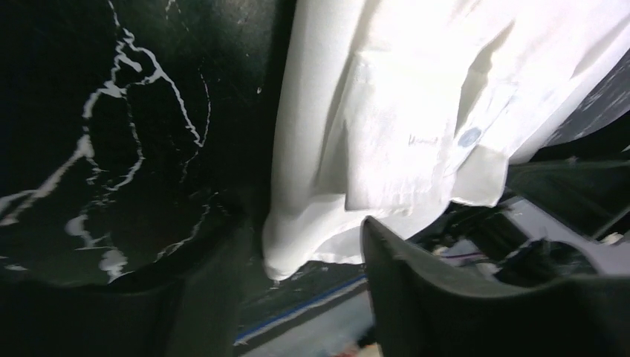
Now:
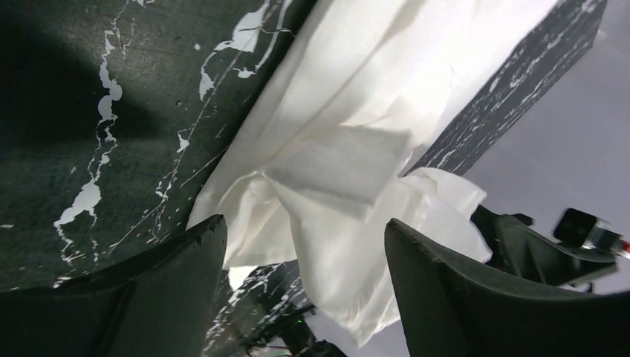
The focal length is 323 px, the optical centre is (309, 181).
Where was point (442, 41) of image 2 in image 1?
out of view
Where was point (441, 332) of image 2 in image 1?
on the gripper
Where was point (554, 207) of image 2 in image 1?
out of view
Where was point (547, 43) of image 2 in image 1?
out of view
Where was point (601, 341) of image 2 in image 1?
on the gripper
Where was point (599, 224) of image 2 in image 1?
out of view
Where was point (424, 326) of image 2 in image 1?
on the gripper
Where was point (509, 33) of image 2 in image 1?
out of view
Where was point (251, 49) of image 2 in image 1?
out of view
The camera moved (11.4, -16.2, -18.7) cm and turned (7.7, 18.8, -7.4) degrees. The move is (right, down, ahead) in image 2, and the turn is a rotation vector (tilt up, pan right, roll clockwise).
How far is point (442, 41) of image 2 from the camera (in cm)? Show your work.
In image 1: out of view, so can't triangulate
Estimated depth ~ 19.8 cm
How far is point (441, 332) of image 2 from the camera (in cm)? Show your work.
In image 1: it moves with the camera, so can't triangulate
Estimated depth ~ 8.4 cm
